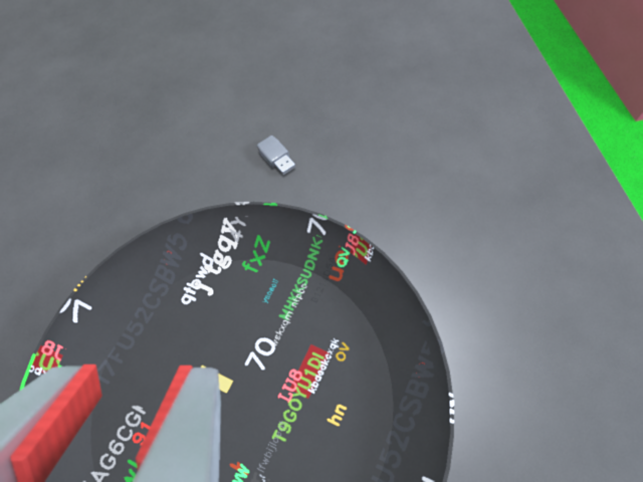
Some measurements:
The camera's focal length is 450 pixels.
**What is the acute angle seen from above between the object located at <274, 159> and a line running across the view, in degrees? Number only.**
53

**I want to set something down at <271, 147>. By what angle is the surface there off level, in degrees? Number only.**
0

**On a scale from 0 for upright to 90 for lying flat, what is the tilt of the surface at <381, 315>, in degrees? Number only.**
52

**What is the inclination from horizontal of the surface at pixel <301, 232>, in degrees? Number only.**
45

